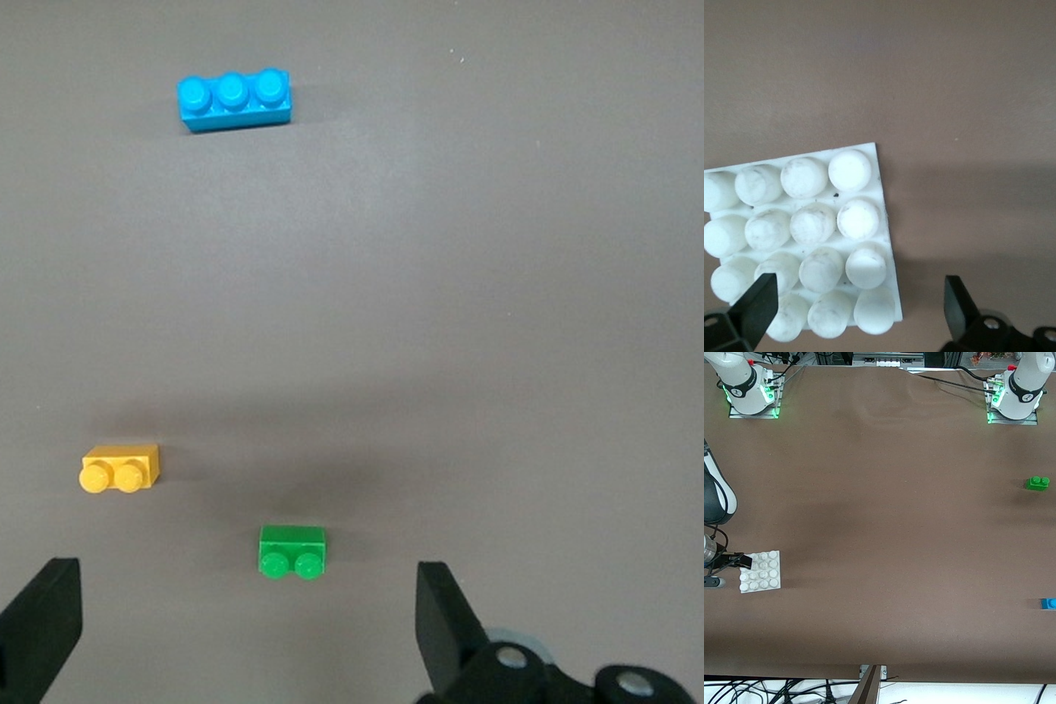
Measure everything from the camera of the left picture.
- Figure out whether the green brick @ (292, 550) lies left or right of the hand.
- Right.
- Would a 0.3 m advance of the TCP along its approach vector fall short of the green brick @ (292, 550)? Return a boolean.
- True
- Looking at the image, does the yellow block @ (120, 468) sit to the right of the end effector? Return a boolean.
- False
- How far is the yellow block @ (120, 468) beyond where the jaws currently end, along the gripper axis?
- 0.345 m.
